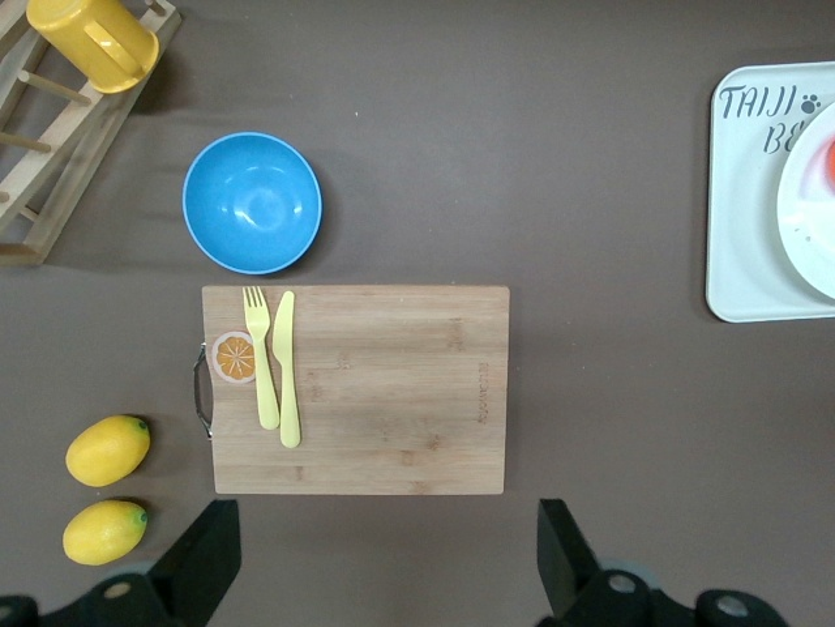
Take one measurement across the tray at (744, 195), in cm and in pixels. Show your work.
Real size ≈ 26.6 cm
Edges: (770, 65), (770, 319)
Size in pixels = 319 - 65 = 254 px
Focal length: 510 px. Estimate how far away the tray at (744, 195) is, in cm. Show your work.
Depth = focal length * real size / size in pixels = 510 * 26.6 / 254 = 53.4 cm
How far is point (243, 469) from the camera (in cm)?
56.7
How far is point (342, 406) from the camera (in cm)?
55.7
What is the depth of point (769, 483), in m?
0.588
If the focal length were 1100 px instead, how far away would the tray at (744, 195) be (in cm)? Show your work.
Depth = focal length * real size / size in pixels = 1100 * 26.6 / 254 = 115.2 cm
